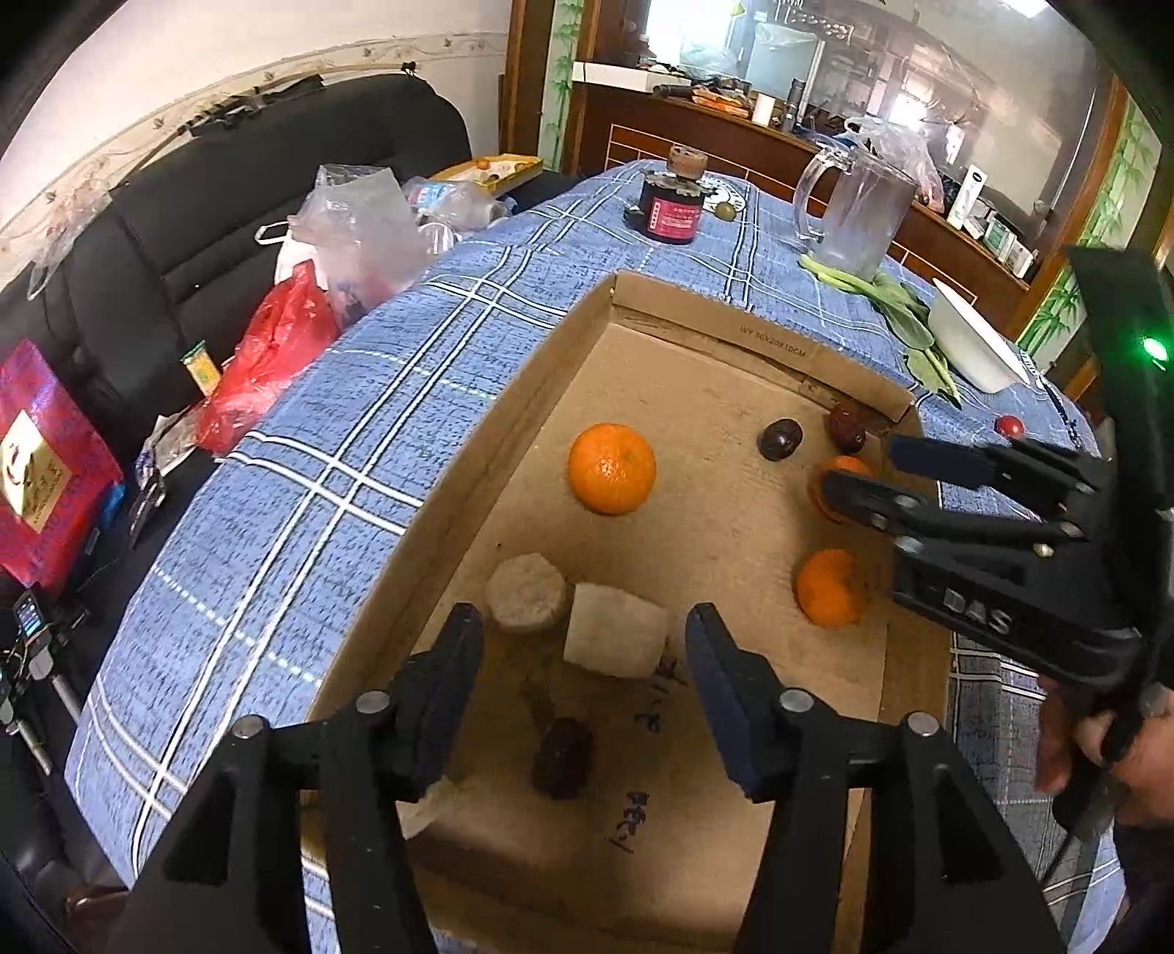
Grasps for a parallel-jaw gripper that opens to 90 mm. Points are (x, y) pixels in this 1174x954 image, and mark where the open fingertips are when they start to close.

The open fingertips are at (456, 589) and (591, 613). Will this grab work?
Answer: No

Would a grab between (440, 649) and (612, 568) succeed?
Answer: No

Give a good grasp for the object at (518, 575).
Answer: [[506, 667], [539, 542]]

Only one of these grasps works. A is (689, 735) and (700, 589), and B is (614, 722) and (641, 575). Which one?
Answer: B

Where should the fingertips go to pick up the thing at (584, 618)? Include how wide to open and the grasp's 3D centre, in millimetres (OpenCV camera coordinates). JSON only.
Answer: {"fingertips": [[604, 706], [611, 580]], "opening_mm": 48, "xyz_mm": [8, 52, 153]}

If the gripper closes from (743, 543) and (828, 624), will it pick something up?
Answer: No

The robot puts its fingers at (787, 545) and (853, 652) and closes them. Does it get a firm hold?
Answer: Yes

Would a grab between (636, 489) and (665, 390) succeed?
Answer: No

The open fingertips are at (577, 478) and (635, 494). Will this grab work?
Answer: No

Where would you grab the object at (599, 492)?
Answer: [[541, 467], [671, 505]]

